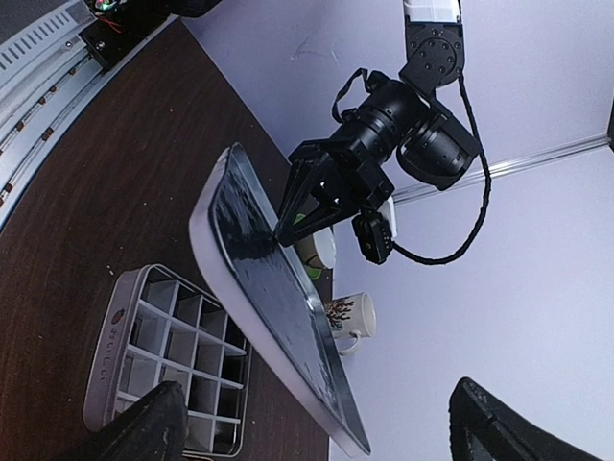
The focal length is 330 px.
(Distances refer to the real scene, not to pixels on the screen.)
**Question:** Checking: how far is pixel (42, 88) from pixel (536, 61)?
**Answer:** roughly 35.6 inches

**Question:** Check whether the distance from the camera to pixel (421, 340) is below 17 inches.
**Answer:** no

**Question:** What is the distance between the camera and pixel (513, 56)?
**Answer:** roughly 22.2 inches

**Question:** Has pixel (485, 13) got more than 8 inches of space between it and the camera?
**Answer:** yes

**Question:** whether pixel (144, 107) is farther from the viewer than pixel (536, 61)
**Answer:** no

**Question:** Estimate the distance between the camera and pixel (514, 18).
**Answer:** roughly 19.3 inches

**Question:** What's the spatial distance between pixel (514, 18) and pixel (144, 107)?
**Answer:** roughly 28.3 inches

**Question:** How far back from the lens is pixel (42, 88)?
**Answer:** roughly 9.6 inches

